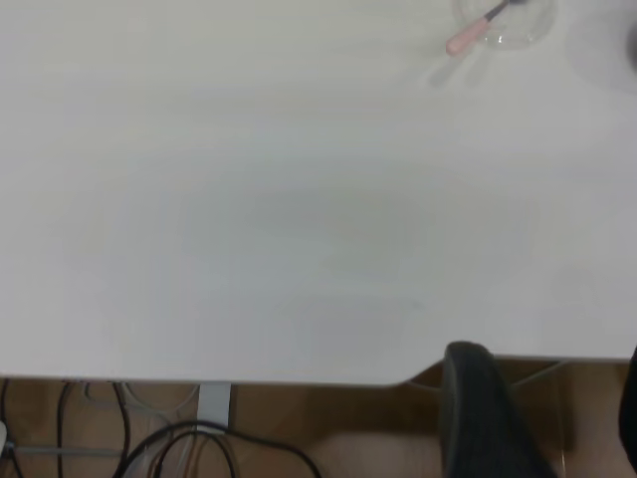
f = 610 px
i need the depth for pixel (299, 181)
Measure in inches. 19.6
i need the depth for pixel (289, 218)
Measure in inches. 19.2
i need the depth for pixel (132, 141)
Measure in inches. 20.1
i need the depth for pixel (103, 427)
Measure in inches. 50.6
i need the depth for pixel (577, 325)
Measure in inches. 18.1
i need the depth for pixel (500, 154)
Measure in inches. 19.8
